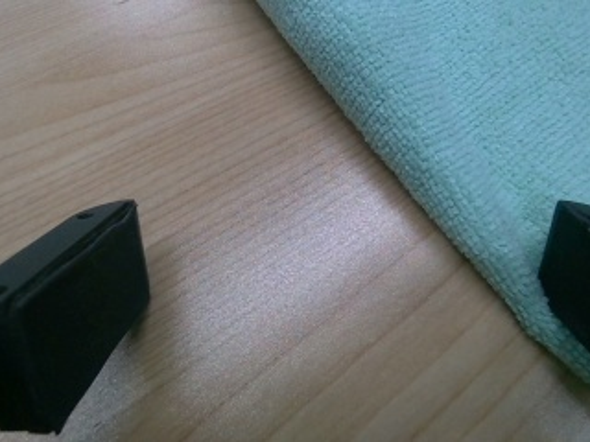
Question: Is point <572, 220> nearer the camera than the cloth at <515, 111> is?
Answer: yes

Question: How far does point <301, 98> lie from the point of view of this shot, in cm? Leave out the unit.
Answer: 11.8

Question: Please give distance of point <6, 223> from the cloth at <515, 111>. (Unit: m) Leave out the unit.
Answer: 0.135

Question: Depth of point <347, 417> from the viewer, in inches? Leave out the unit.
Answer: 3.3

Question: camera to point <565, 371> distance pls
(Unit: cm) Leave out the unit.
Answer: 8.6

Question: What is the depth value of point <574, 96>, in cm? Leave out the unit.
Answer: 10.8

